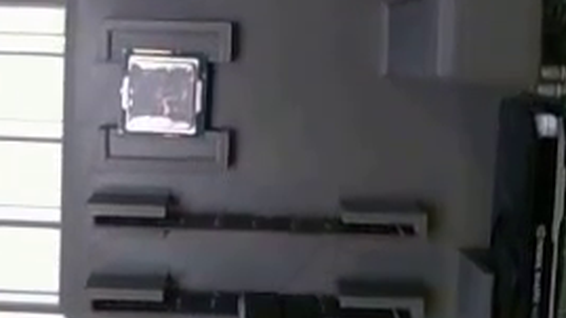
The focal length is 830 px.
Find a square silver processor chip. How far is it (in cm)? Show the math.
Pixel: (163, 91)
Edges: (120, 93), (203, 93)
Apparent span = 203 - 120 = 83 px
Actual span: about 3.5 cm
Depth = focal length * actual span / apparent span = 830 * 3.5 / 83 = 35.0 cm
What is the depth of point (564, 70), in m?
0.296
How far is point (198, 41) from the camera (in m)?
0.360
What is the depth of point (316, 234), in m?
0.365
